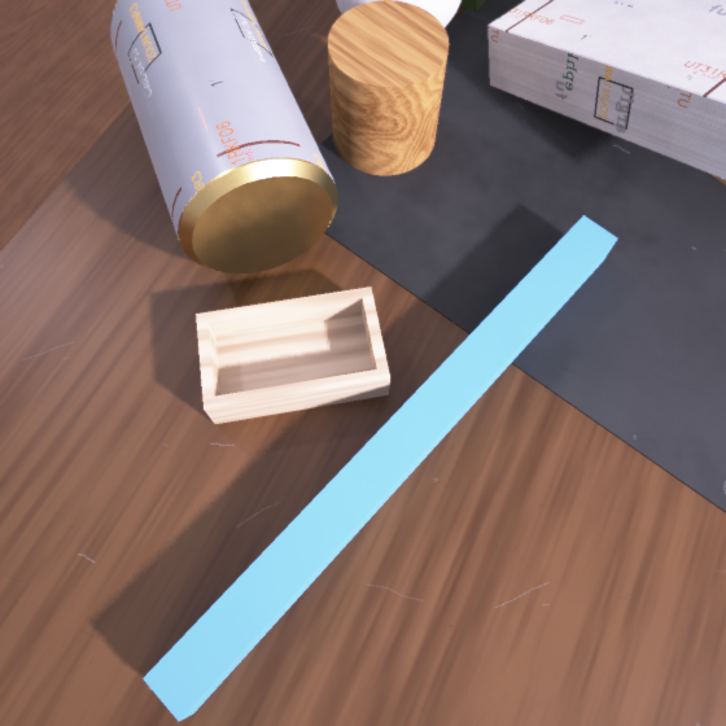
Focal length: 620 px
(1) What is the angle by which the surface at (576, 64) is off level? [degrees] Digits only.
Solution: 90
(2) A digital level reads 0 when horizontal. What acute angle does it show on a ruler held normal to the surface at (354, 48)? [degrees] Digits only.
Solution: 90
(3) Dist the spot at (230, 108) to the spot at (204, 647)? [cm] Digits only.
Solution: 18.8
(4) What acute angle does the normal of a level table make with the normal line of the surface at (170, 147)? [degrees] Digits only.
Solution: 45
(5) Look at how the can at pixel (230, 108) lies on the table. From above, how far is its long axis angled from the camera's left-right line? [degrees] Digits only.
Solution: 68
